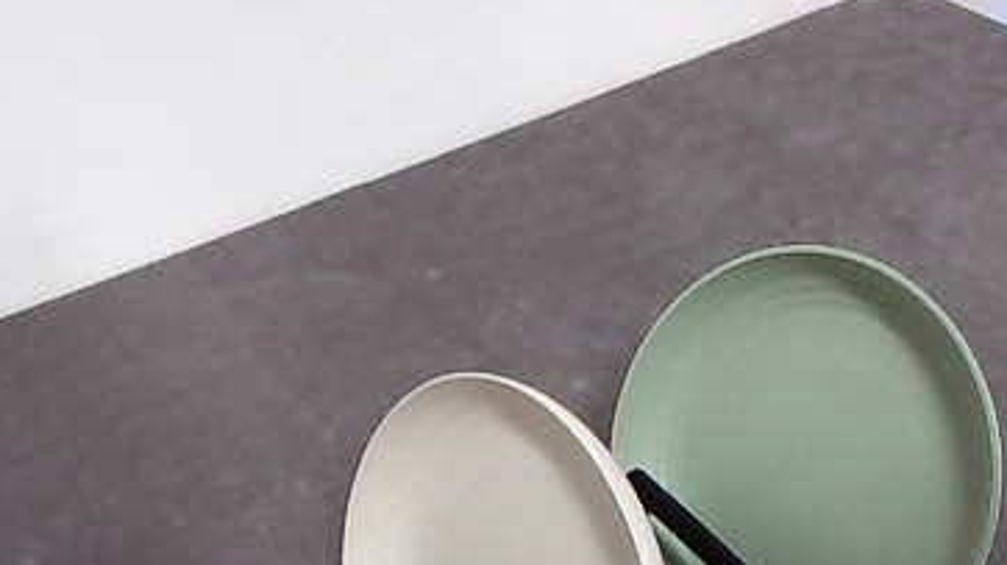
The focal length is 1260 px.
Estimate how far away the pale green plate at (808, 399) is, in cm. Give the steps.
True size ≈ 18.3 cm
Edge pixels: (676, 301), (987, 550)
Size in pixels = √((987 - 676)² + (550 - 301)²) = 398 px
Depth = focal length · true size / size in pixels = 1260 · 18.3 / 398 = 57.9 cm
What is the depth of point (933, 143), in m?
0.942
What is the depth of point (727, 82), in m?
1.034
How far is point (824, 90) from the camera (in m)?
1.012
